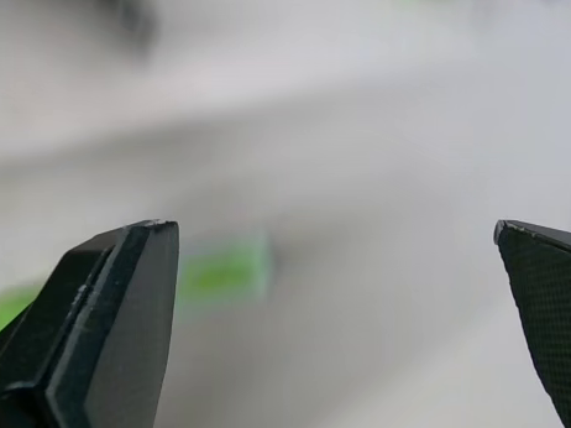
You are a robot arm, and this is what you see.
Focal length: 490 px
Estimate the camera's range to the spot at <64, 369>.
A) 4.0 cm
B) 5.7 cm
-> B
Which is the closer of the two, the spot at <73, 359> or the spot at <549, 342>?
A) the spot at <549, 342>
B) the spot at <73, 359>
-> B
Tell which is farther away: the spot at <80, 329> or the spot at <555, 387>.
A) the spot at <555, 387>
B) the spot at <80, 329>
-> A
